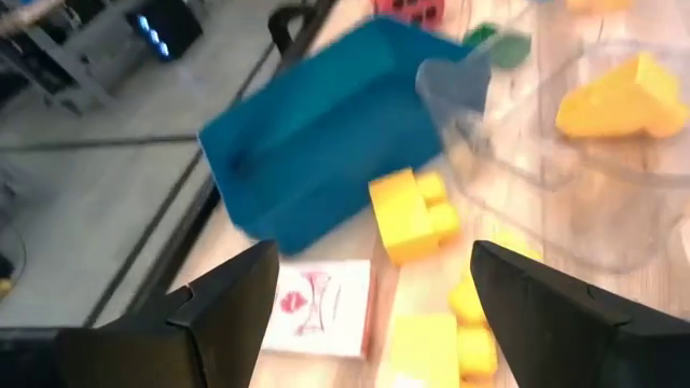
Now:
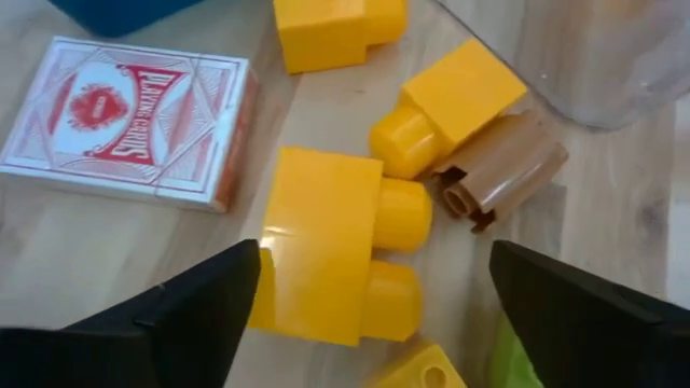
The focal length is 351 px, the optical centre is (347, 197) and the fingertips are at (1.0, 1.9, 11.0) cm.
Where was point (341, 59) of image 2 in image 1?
[423, 253]
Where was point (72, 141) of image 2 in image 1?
[282, 324]
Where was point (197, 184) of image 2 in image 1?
[350, 343]
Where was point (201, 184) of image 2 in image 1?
[352, 343]
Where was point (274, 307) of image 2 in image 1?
out of view
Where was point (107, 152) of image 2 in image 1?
[300, 329]
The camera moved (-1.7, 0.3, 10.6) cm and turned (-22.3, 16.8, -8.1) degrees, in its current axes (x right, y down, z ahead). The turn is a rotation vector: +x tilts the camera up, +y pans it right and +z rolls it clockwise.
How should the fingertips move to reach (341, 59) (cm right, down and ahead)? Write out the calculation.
Match in image 1: (423, 253)
Lens distortion: small
With the camera's turn undone = (423, 253) rotated by (22.3, -16.8, 8.1) degrees = (319, 117)
Shift in y = 117 - 59 = 58 px
Pixels from centre = 117 - 197 = -80 px
Depth = (focal length * move down - pixels from centre * move ahead) / shift = (351 * 0.3 - (-80) * 10.6) / 58 = (105.3 - (-848)) / 58 = 953.3 / 58 = 16.4 cm
Right of the camera = (x - centre x) * depth / focal length = (341 - 347) * 16.4 / 351 = -0.3 cm
Down from the camera = (y - centre y) * depth / focal length = (59 - 197) * 16.4 / 351 = -6.4 cm
Offset = (right, down, depth) - fingertips = (-0.3, -6.4, 16.4) - (1.0, 1.9, 11.0) = (-1.3, -8.3, 5.4) cm
Between the fingers? no
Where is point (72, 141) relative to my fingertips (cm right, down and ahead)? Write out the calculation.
Match in image 1: (282, 324)
Lens distortion: small
With the camera's turn undone = (282, 324) rotated by (22.3, -16.8, 8.1) degrees = (164, 169)
Shift in x = 164 - 72 = 92 px
Pixels from centre = 164 - 347 = -183 px
Depth = (focal length * move right - pixels from centre * move ahead) / shift = (351 * (-1.7) - (-183) * 10.6) / 92 = (-596.7 - (-1939.8)) / 92 = 1343.1 / 92 = 14.6 cm
Right of the camera: about -11.6 cm
Down from the camera: about -2.4 cm
Offset = (right, down, depth) - fingertips = (-11.6, -2.4, 14.6) - (1.0, 1.9, 11.0) = (-12.6, -4.3, 3.6) cm
Between the fingers? no
